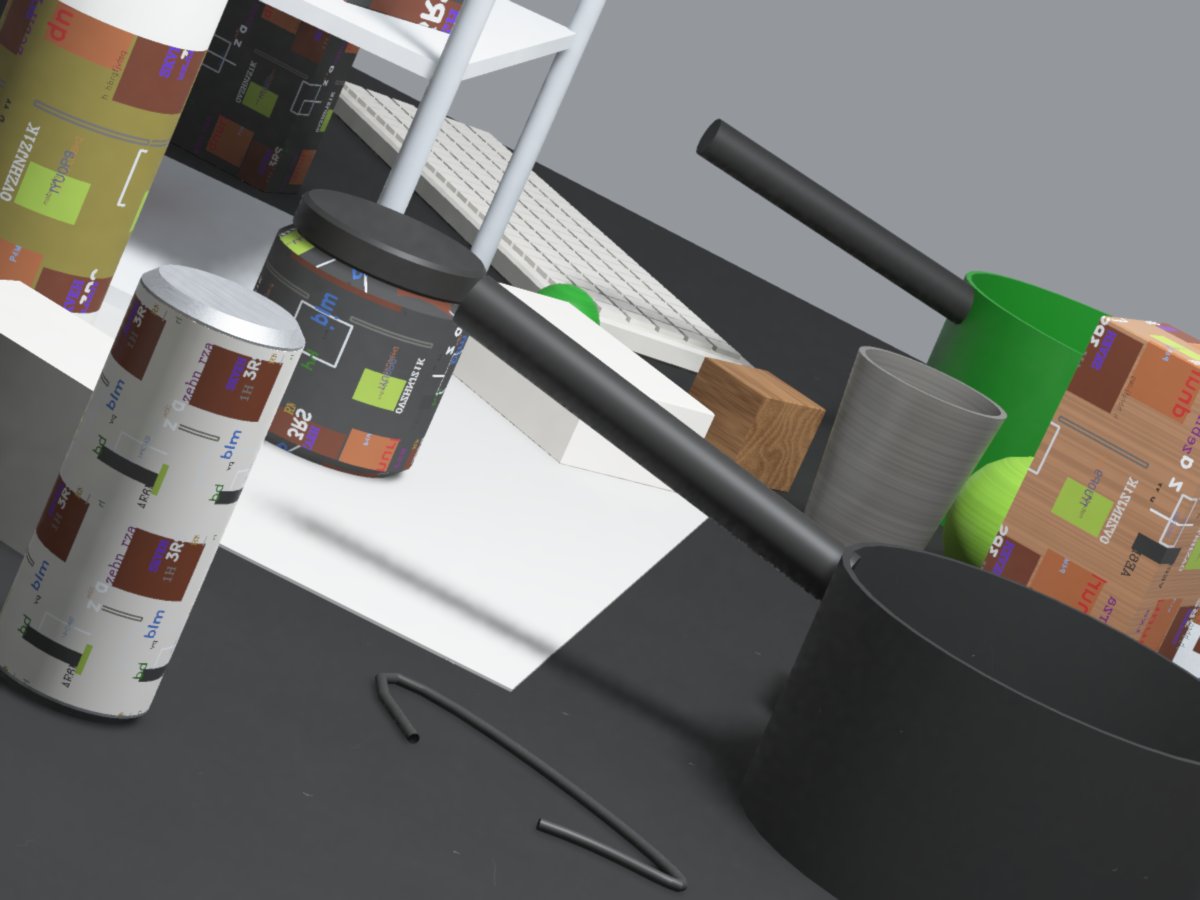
The estimated depth of the spot at column 961, row 370 from the camera is one hundred ninety centimetres.
The estimated depth of the jar at column 365, row 330 from the camera is one hundred forty-six centimetres.
The estimated depth of the cup at column 899, row 451 from the camera is one hundred sixty-four centimetres.
